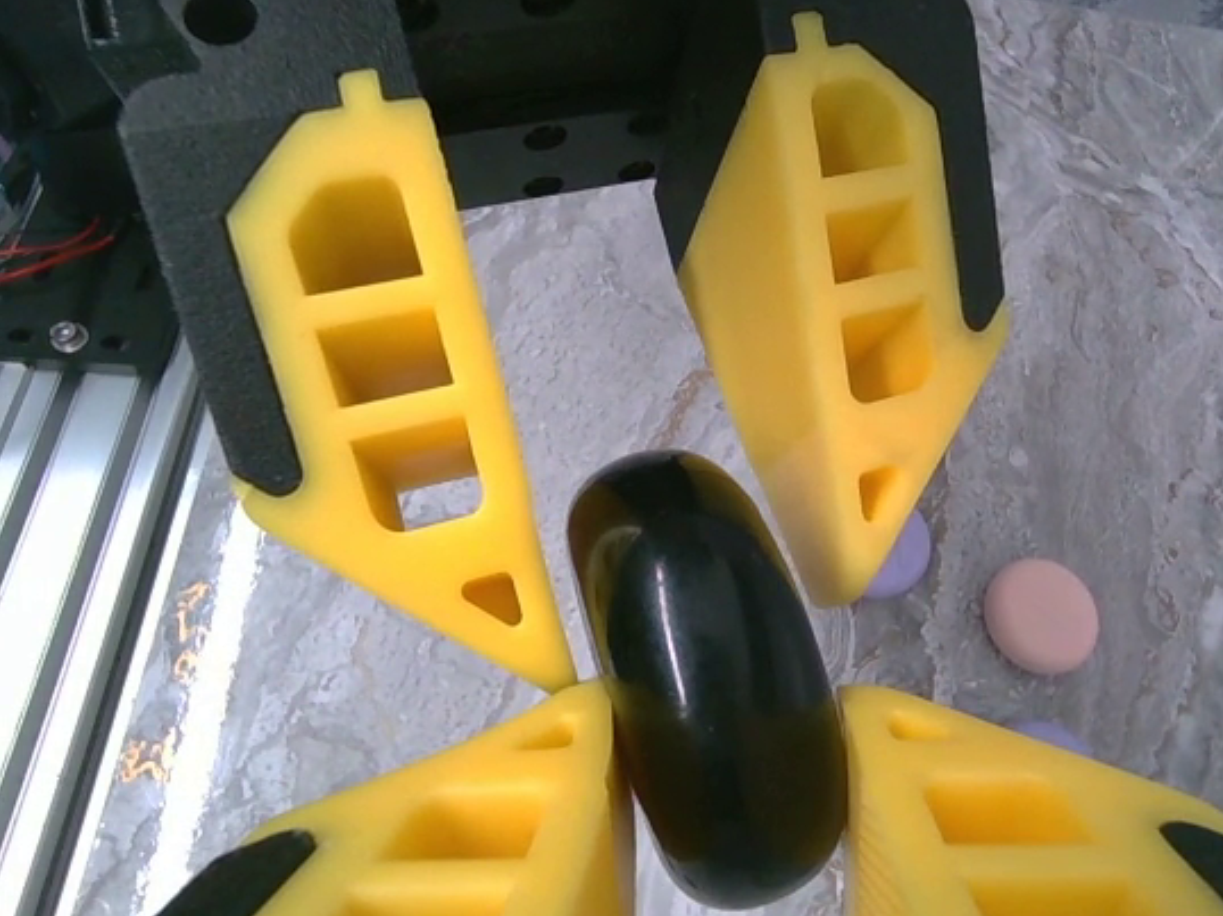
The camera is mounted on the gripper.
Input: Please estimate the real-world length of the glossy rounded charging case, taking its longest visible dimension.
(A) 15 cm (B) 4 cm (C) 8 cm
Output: (B)
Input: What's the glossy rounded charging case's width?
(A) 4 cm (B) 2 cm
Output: (B)
